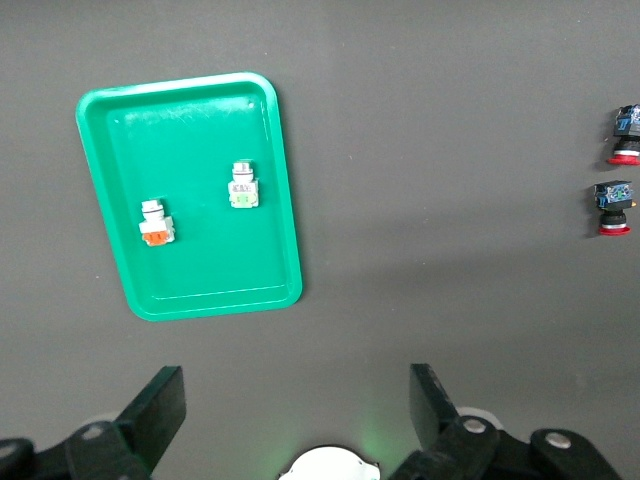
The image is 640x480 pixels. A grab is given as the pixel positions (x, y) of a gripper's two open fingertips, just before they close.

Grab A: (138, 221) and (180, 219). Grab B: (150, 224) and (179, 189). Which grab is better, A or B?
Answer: A

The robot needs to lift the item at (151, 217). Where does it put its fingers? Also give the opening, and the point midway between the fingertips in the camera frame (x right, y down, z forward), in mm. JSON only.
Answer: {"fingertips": [[132, 223], [187, 221]], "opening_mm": 79, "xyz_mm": [-236, -32, 560]}

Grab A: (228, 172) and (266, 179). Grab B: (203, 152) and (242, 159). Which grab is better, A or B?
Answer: A

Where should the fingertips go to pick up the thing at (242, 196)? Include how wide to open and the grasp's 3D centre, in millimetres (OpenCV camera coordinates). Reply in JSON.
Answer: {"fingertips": [[225, 182], [266, 183]], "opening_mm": 58, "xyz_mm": [-109, -86, 547]}

